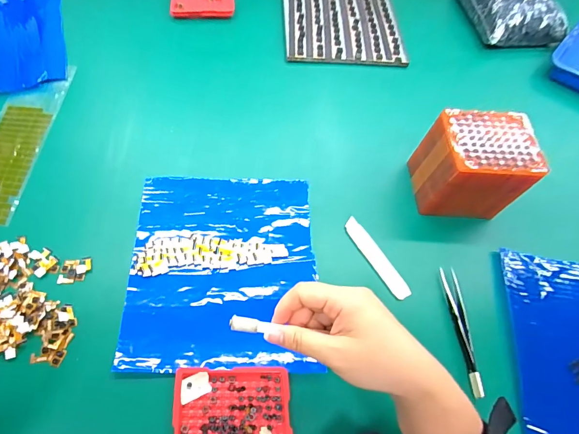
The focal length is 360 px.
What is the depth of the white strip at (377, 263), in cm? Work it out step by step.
Edges: (347, 220), (406, 298)
Actual span ≈ 10.7 cm
Apparent span = √((406 − 347)² + (298 − 220)²) = 98 px
Depth = focal length × actual span ÷ apparent span = 360 × 10.7 ÷ 98 = 39.3 cm
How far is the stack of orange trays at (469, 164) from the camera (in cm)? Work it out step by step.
Edges: (407, 165), (548, 166)
Actual span ≈ 15.8 cm
Apparent span = √((548 − 407)² + (166 − 165)²) = 141 px
Depth = focal length × actual span ÷ apparent span = 360 × 15.8 ÷ 141 = 40.3 cm
